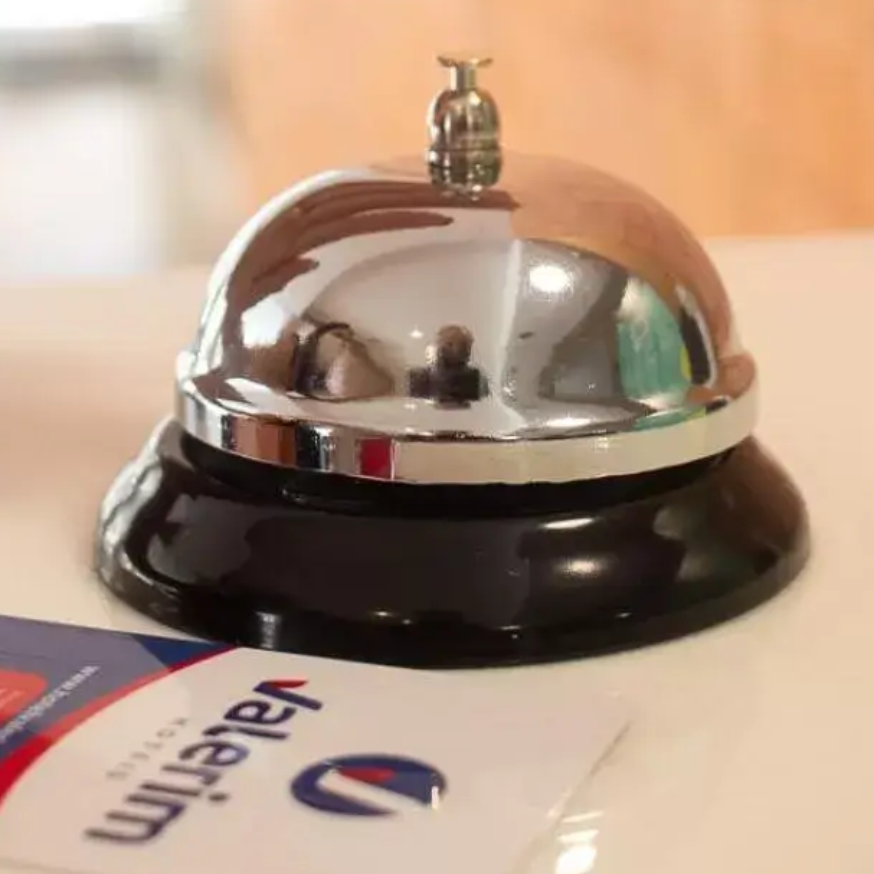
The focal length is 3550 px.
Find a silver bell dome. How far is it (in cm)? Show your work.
Location: (467, 323)
Opposite edges: (202, 318), (733, 323)
Apparent size = √((733 − 202)² + (323 − 318)²) = 531 px
Real size ≈ 6.5 cm
Distance = focal length × real size / apparent size = 3550 × 6.5 / 531 = 43.5 cm
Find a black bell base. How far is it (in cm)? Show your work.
Location: (447, 555)
Opposite edges: (97, 555), (802, 562)
Apparent size = √((802 − 97)² + (562 − 555)²) = 705 px
Real size ≈ 8.3 cm
Distance = focal length × real size / apparent size = 3550 × 8.3 / 705 = 41.8 cm
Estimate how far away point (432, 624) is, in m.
0.409
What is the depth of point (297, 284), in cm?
44.0
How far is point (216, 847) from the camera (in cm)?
36.6
